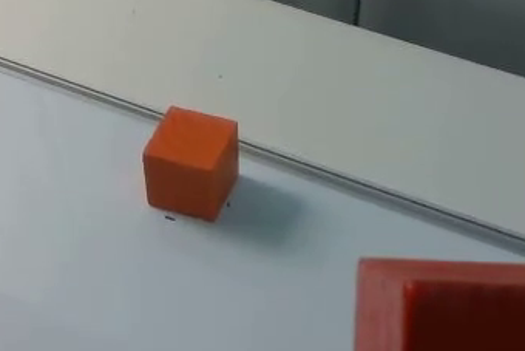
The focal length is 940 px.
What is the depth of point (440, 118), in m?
0.69
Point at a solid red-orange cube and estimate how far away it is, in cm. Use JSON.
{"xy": [190, 152], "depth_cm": 59.9}
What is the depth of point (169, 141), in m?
0.60
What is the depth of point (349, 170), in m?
0.66
